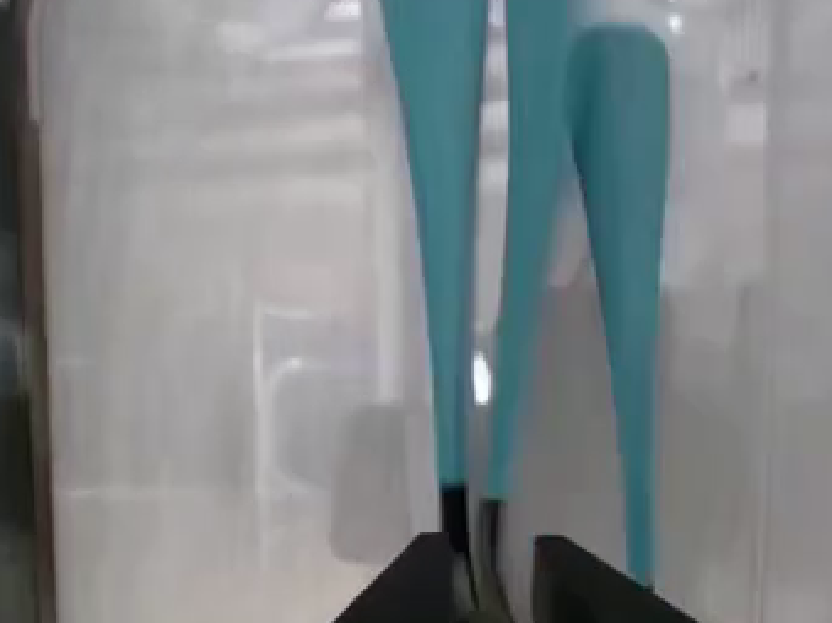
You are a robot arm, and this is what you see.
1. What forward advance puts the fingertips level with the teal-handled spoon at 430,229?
About 3.3 centimetres
